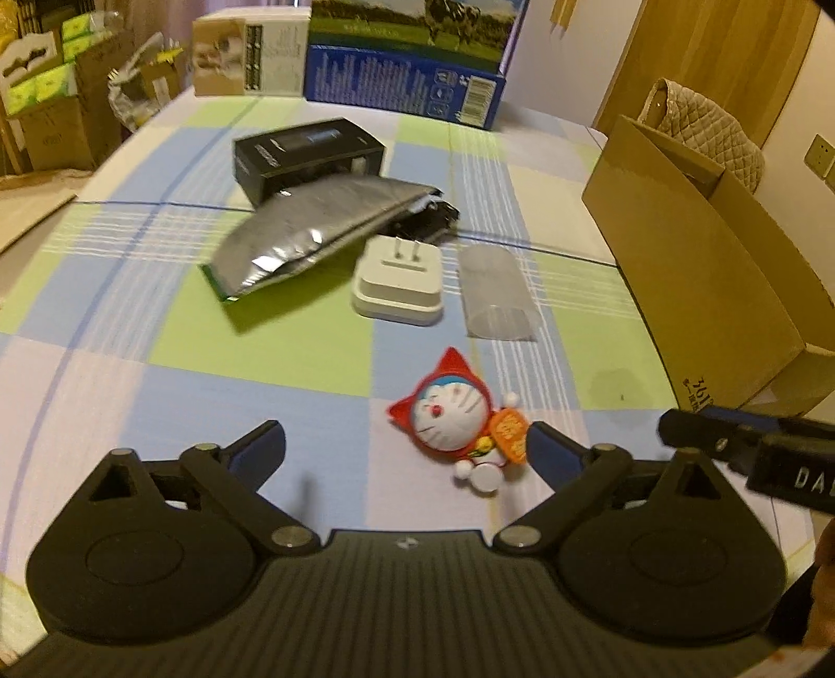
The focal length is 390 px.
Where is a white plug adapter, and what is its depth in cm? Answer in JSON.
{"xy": [400, 285], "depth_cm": 25.9}
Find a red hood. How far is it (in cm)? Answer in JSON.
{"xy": [451, 362], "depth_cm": 20.5}
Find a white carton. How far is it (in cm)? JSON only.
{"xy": [248, 55], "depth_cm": 42.8}
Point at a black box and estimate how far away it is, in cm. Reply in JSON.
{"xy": [308, 157], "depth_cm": 31.0}
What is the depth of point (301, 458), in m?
0.200
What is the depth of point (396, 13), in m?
0.388
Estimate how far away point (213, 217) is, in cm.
31.0
